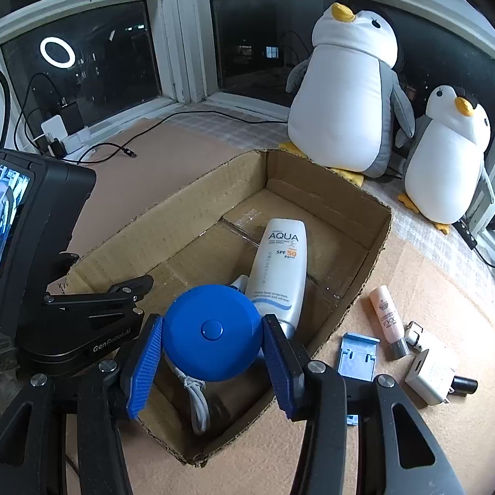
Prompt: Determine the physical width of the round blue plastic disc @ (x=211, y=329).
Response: About 0.047 meters

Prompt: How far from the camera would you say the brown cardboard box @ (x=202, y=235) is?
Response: About 0.261 meters

